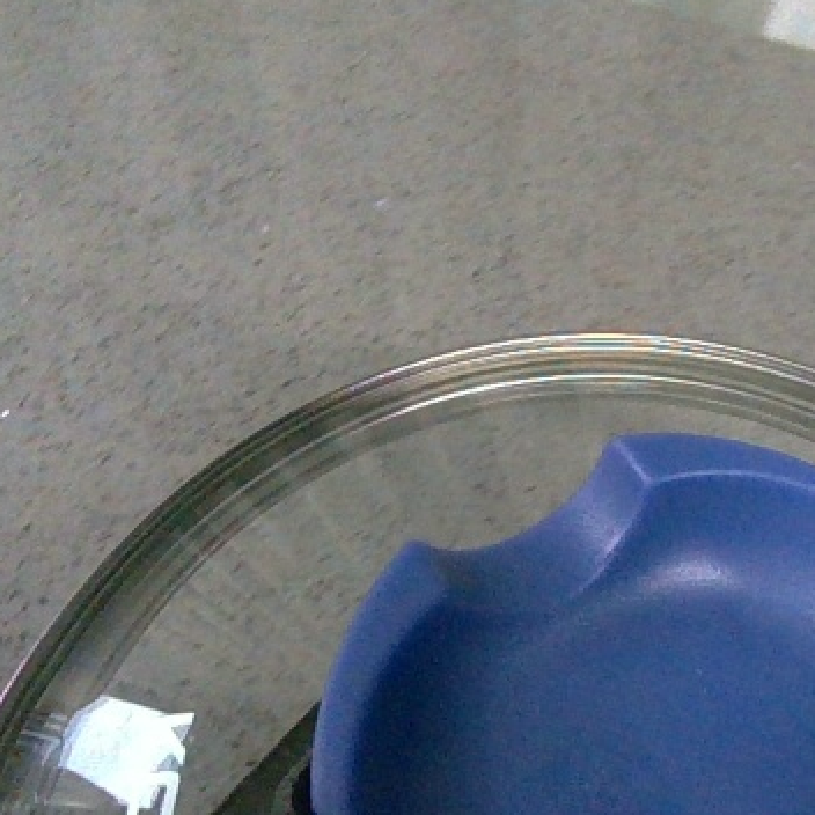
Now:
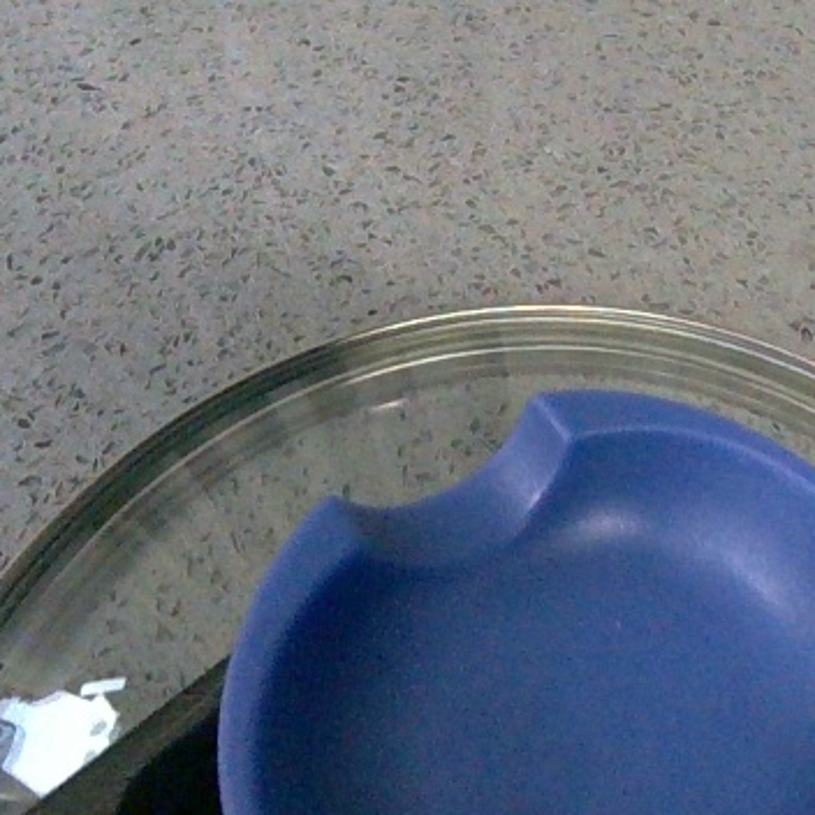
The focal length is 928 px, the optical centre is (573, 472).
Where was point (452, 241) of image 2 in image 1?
hidden
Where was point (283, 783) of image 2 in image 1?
on the gripper
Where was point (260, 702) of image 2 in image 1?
on the gripper
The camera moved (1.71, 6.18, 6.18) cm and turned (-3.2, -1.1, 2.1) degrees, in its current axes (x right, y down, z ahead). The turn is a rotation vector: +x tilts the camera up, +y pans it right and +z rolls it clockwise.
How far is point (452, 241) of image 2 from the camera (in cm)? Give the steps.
Same point in image 1: hidden, so can't triangulate
Depth by eye ≈ 18.1 cm
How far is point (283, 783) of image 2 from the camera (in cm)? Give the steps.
Same point in image 1: it moves with the camera, so can't triangulate
Depth by eye ≈ 7.0 cm
